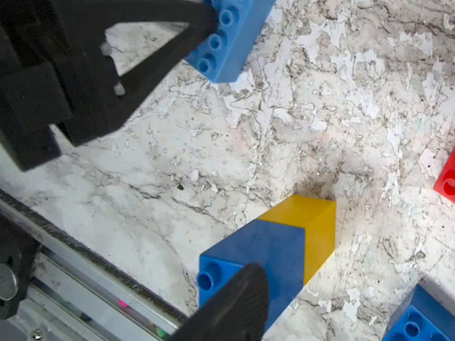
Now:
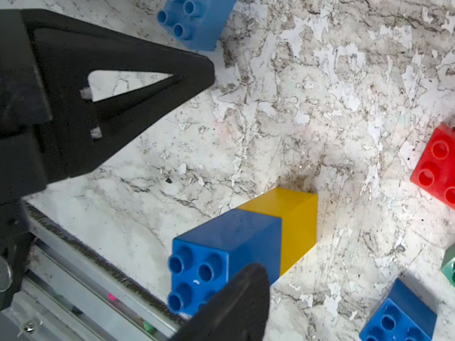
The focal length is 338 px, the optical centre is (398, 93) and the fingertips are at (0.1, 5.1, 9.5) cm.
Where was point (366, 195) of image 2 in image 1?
[385, 202]
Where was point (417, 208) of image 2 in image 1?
[438, 215]
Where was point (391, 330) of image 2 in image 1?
[415, 337]
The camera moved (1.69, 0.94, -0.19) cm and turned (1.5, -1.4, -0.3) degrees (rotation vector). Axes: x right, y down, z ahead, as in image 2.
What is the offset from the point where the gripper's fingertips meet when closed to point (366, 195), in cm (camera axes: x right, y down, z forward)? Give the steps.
Match in image 1: (385, 202)
Lens distortion: small
With the camera's turn undone = (385, 202) rotated by (-1.5, 1.4, 0.3) degrees = (393, 212)
Parallax in x = 393 − 366 = 27 px
Pixels from centre = 393 − 398 = -5 px
Depth = (focal length × move right − pixels from centre × move ahead) ÷ parallax = (338 × 1.69 − (-5) × (-0.19)) ÷ 27 = (571.22 − 0.95) ÷ 27 = 570.27 ÷ 27 = 21.1 cm
Right of the camera ≈ -2.1 cm
Down from the camera ≈ 6.0 cm
Offset = (right, down, depth) − fingertips = (-2.1, 6.0, 21.1) − (0.1, 5.1, 9.5) = (-2.2, 0.9, 11.6) cm
Would the fingertips close on that exact spot? no
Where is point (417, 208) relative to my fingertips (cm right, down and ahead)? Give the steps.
Match in image 1: (438, 215)
Lens distortion: small
With the camera's turn undone = (438, 215) rotated by (-1.5, 1.4, 0.3) degrees = (446, 226)
Parallax in x = 446 − 417 = 29 px
Pixels from centre = 446 − 398 = 48 px
Depth = (focal length × move right − pixels from centre × move ahead) ÷ parallax = (338 × 1.69 − 48 × (-0.19)) ÷ 29 = (571.22 − (-9.12)) ÷ 29 = 580.34 ÷ 29 = 20.0 cm
Right of the camera ≈ 1.1 cm
Down from the camera ≈ 6.4 cm
Offset = (right, down, depth) − fingertips = (1.1, 6.4, 20.0) − (0.1, 5.1, 9.5) = (1.0, 1.3, 10.5) cm
Would the fingertips close on that exact spot? no
